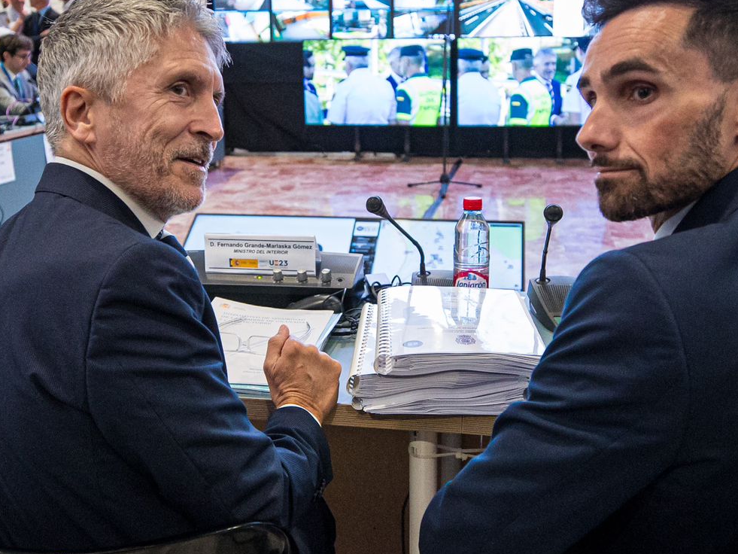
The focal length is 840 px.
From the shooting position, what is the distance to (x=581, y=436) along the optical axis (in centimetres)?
81

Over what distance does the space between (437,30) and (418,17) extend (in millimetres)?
201

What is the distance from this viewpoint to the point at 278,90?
7610 mm

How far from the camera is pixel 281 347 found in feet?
4.20

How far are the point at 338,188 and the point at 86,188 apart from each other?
5.67 metres

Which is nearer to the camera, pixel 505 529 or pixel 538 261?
pixel 505 529

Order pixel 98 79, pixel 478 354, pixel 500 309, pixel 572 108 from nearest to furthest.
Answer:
pixel 98 79 < pixel 478 354 < pixel 500 309 < pixel 572 108

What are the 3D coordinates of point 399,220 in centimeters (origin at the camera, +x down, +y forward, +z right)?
(-14, 200, 7)

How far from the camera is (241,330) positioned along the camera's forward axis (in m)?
1.59

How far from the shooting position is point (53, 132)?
43.9 inches

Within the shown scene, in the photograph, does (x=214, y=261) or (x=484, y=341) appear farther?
(x=214, y=261)

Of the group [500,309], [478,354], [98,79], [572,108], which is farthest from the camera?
[572,108]

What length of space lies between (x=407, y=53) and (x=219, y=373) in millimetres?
6804

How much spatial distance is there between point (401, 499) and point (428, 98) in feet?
19.3

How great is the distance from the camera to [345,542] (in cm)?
203

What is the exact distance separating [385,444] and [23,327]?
1.19 m

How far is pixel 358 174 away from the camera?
7.26m

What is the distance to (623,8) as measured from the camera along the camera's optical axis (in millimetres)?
1050

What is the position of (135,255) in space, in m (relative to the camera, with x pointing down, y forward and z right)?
(-0.02, 0.89, -0.25)

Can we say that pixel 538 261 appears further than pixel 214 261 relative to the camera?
Yes

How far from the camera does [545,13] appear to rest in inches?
279

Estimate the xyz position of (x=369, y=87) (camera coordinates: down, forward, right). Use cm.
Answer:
(-171, 749, -1)

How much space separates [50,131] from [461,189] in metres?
5.62
